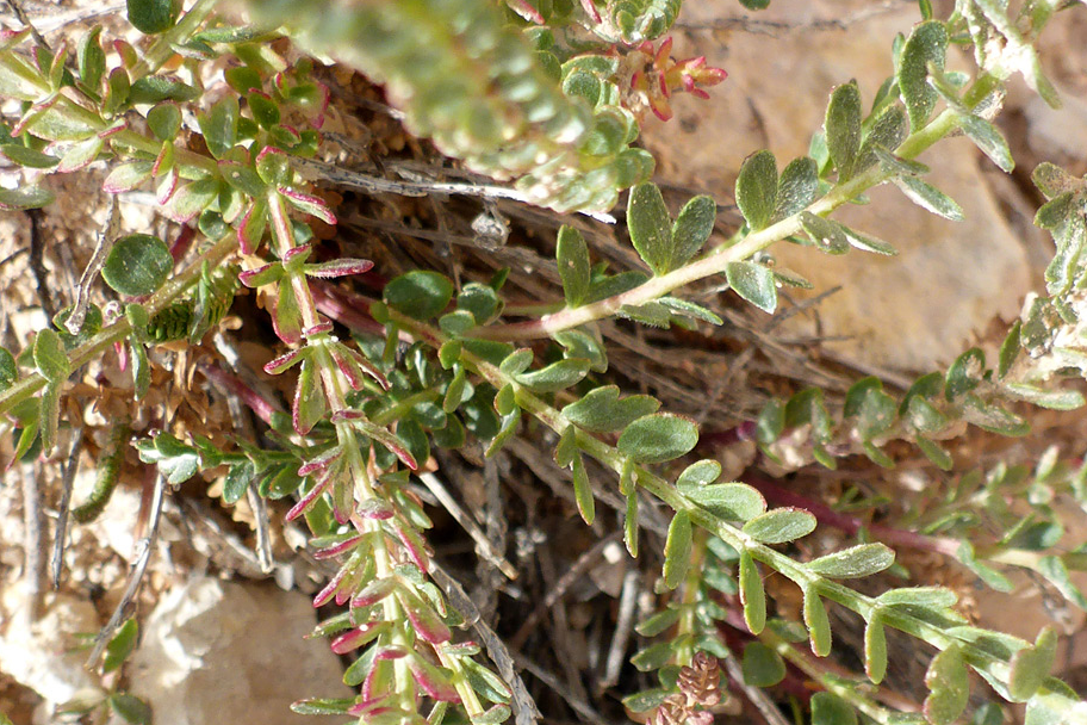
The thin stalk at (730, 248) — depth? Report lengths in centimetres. The thin stalk at (730, 248) sits about 15.8 cm away.
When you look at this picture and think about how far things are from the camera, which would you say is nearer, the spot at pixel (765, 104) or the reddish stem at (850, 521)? The reddish stem at (850, 521) is nearer.
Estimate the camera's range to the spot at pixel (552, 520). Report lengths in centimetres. The depth is 22.4 cm.
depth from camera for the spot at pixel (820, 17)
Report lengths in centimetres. Depth: 26.0 cm.
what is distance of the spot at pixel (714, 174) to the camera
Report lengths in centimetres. 23.8 cm from the camera.
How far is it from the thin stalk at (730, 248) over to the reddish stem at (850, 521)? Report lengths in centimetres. About 7.8 cm apart.
